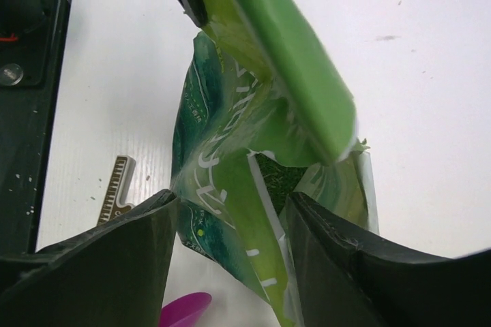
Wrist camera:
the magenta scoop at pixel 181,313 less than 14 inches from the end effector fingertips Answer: Yes
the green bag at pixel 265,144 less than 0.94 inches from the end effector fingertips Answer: No
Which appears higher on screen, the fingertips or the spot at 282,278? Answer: The fingertips
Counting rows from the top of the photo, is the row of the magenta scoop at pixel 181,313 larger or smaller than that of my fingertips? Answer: Larger
